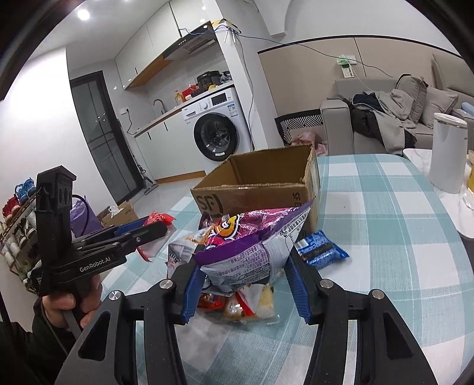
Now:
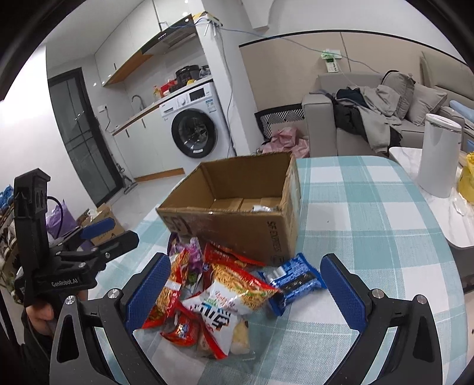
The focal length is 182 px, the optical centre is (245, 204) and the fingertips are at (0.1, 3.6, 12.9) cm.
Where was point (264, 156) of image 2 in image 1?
[287, 149]
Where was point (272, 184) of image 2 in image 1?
[294, 172]
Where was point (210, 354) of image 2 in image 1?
[236, 319]
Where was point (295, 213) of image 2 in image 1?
[316, 196]
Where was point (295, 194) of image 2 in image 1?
[315, 180]
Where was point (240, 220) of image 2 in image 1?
[269, 194]
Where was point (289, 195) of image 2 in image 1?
[311, 176]
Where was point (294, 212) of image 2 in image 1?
[314, 193]
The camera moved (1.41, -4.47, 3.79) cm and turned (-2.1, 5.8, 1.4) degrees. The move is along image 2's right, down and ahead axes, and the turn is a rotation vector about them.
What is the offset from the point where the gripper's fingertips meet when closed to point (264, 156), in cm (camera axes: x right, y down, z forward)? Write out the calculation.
In image 1: (287, 149)
Lens distortion: too large to triangulate
Depth ≈ 34.1 cm
Right of the camera ≈ 3.7 cm
Down from the camera ≈ -9.2 cm
Offset = (right, down, depth) - fingertips = (3.7, -9.2, 34.1) - (0.1, 3.6, 12.9) = (3.6, -12.8, 21.2) cm
Between the fingers? no
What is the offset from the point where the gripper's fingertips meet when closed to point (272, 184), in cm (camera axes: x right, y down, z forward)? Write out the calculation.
In image 1: (294, 172)
Lens distortion: too large to triangulate
Depth ≈ 37.6 cm
Right of the camera = (x - centre x) · depth / focal length = (272 - 245) · 37.6 / 182 = 5.6 cm
Down from the camera = (y - centre y) · depth / focal length = (184 - 204) · 37.6 / 182 = -4.1 cm
Offset = (right, down, depth) - fingertips = (5.6, -4.1, 37.6) - (0.1, 3.6, 12.9) = (5.5, -7.7, 24.7) cm
Between the fingers? no
